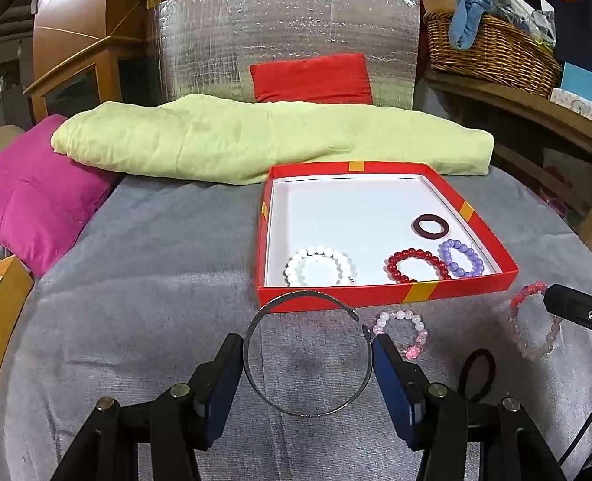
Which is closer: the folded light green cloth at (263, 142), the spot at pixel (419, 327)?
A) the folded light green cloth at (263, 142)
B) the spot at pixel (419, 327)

B) the spot at pixel (419, 327)

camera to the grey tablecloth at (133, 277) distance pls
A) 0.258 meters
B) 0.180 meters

A) 0.258 meters

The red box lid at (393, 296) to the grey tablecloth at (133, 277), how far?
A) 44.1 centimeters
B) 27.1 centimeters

B) 27.1 centimeters

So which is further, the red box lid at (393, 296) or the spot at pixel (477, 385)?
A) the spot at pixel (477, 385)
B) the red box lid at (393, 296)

B) the red box lid at (393, 296)

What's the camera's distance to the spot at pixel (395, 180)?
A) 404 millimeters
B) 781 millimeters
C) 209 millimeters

A) 404 millimeters

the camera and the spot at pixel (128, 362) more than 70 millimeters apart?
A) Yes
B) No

A) Yes

